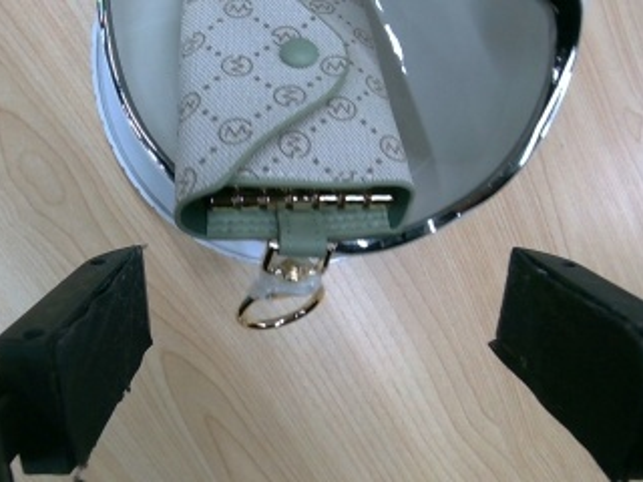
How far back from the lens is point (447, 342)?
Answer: About 9.5 inches from the camera.
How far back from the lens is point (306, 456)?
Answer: About 9.0 inches from the camera.
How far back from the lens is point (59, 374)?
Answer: About 2.3 inches from the camera.
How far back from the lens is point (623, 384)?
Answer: About 2.7 inches from the camera.
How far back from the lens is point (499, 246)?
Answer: About 9.6 inches from the camera.
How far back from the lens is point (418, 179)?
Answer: About 5.4 inches from the camera.
